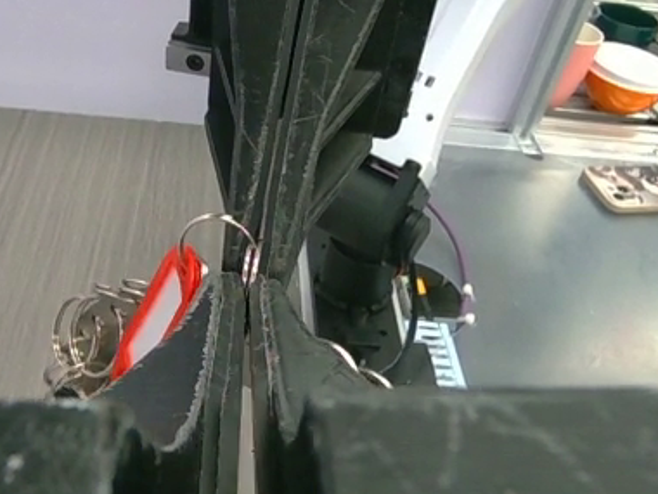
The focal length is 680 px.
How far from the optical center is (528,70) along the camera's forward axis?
2.663ft

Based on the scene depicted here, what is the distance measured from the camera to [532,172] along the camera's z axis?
0.800m

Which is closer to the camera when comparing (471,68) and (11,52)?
(471,68)

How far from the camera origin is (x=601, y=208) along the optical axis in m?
0.770

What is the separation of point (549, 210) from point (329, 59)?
640mm

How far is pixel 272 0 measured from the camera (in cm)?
15.3

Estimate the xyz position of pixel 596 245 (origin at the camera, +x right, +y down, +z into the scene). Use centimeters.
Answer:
(27.0, -0.3, 72.1)

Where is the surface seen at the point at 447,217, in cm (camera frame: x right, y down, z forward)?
(12.0, -3.1, 71.0)

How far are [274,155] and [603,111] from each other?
88.8 cm

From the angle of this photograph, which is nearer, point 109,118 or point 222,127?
point 222,127

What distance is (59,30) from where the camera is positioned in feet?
2.310

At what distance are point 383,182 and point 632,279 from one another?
0.328m

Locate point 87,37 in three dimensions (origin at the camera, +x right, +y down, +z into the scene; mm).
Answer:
(-265, -230, 712)

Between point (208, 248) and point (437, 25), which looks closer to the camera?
point (437, 25)

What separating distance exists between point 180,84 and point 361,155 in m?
0.604

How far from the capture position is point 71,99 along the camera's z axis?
2.484 feet

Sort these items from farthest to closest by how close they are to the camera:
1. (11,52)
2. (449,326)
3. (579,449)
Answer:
(11,52) → (449,326) → (579,449)

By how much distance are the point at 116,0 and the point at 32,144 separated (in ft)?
0.582

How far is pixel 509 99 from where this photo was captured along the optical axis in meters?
0.840

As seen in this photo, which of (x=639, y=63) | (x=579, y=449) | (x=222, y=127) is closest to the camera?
(x=579, y=449)

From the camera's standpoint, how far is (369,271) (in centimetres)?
54.5

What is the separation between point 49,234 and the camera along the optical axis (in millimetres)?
589

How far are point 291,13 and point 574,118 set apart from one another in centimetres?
83.3
